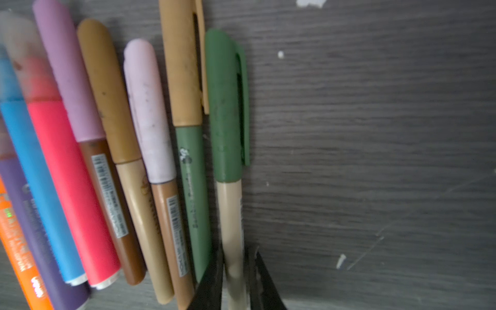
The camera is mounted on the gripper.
Any idea how wide the green cap at pixel [224, 54] is?
Answer:
0.017 m
What's the range from the camera to the green cap at pixel [224, 54]?
a: 0.068 m
b: 0.106 m
Answer:
a
So how far away from us is the tan pen at pixel [95, 40] in this picture?
a: 0.114 m
b: 0.075 m
Answer:
b
